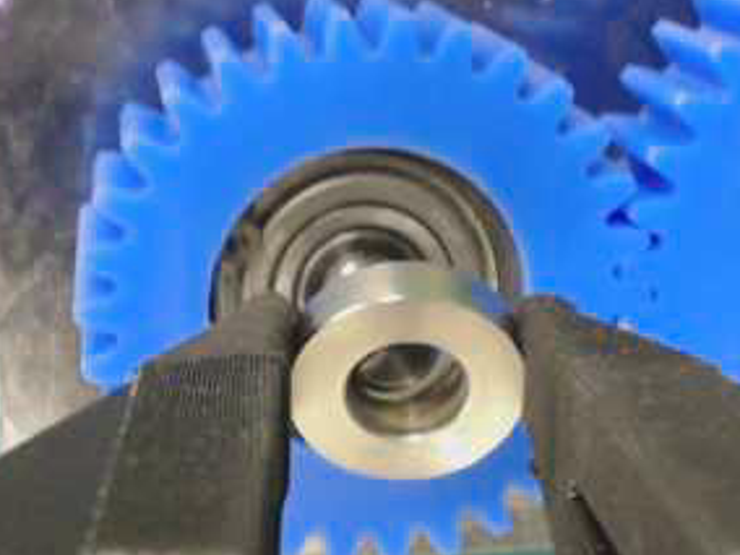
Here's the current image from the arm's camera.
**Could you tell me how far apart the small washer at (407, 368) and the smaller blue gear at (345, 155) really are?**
approx. 2.5cm

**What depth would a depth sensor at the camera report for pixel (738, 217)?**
approx. 18.9cm

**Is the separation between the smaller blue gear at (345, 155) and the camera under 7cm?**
no

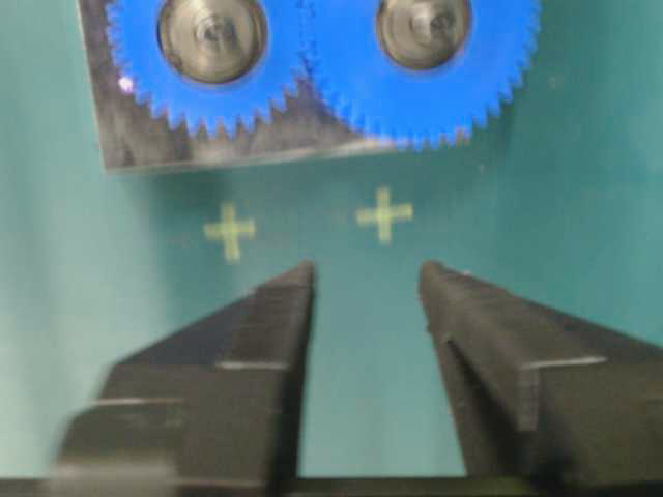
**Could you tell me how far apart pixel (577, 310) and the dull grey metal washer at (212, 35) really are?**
approx. 24.7cm

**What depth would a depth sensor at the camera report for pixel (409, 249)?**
approx. 32.3cm

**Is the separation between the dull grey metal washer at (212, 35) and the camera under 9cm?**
no

